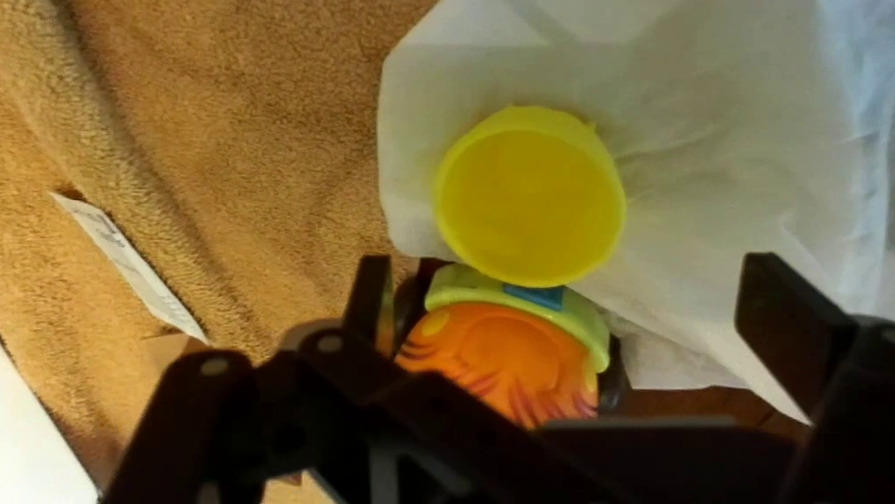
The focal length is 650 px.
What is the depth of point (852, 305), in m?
0.19
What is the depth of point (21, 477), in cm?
35.8
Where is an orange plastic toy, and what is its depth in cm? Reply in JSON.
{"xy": [504, 358], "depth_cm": 22.9}
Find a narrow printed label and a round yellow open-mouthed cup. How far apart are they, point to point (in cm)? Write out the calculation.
Narrow printed label: pixel (133, 265), depth ~ 28.3 cm
Round yellow open-mouthed cup: pixel (530, 198), depth ~ 20.4 cm
Offset across the image ~ 16.6 cm
Depth offset = 28.3 - 20.4 = 7.9 cm
Straight-line distance = sqrt(offset across the image**2 + depth offset**2) = sqrt(16.6**2 + 7.9**2) = 18.4 cm
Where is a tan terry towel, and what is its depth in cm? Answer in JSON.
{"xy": [257, 87], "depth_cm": 24.2}
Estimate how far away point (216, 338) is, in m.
0.30
